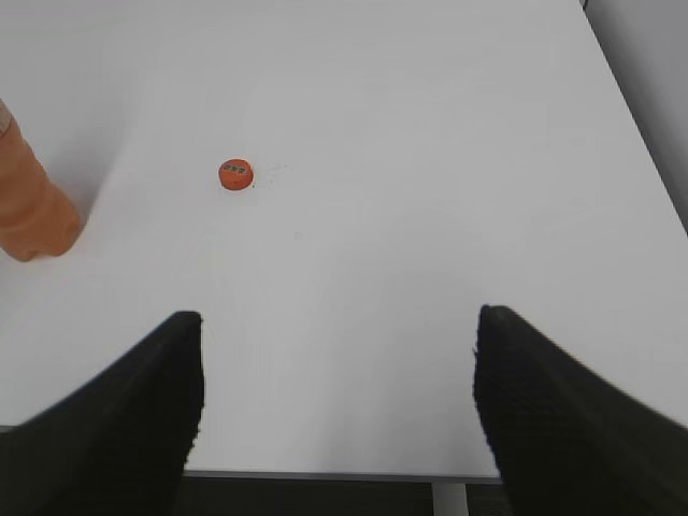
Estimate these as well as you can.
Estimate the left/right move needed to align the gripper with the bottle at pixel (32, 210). 23.2 centimetres left
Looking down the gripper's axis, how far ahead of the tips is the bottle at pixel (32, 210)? ~28.9 centimetres
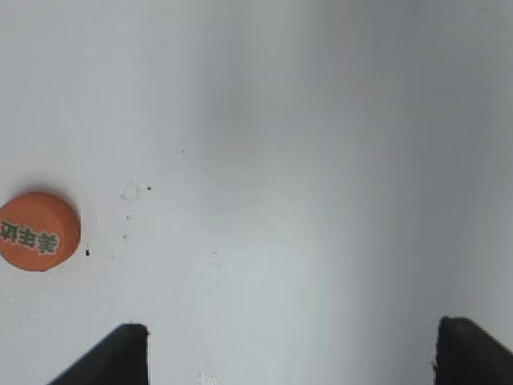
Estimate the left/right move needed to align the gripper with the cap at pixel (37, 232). 8.9 centimetres left
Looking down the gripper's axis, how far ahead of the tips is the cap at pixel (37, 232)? ~8.3 centimetres
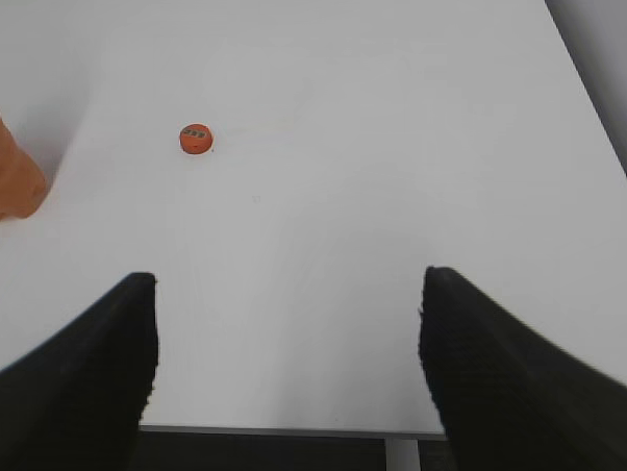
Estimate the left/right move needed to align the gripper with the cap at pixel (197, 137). 8.0 centimetres left
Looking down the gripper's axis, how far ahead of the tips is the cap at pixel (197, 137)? ~35.8 centimetres
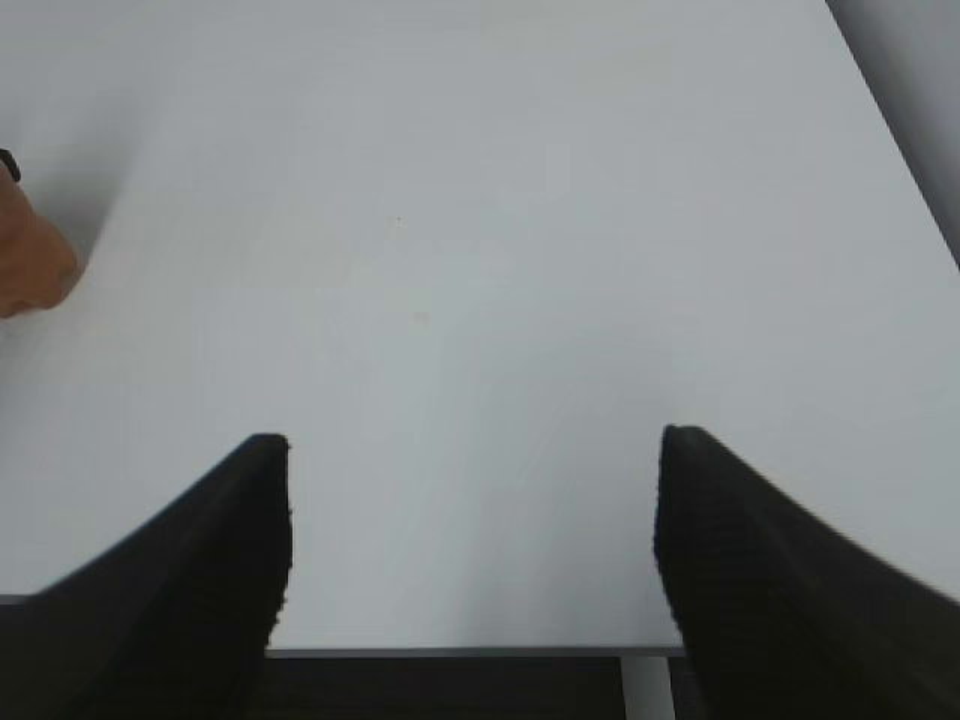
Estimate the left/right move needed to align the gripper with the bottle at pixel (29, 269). 23.4 centimetres left
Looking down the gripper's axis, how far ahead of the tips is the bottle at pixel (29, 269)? ~28.4 centimetres
